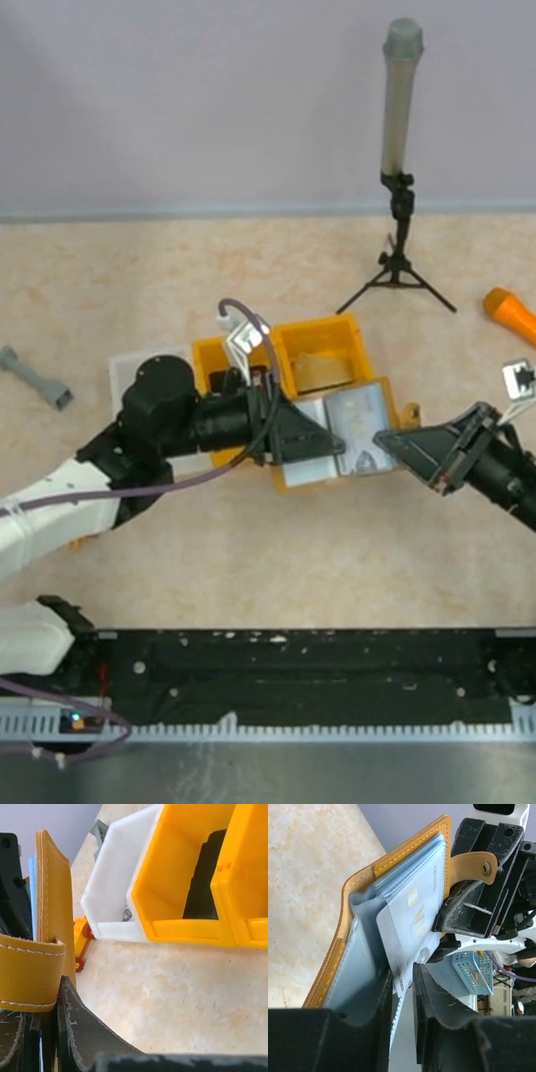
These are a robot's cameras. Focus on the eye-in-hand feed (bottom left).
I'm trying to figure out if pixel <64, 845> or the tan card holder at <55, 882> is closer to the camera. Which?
tan card holder at <55, 882>
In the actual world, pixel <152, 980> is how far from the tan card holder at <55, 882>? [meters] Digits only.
0.335
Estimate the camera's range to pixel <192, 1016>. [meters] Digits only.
0.381
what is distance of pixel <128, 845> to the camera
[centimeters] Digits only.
53.2
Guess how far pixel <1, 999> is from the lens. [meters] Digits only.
0.092
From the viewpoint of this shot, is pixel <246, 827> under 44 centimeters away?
yes
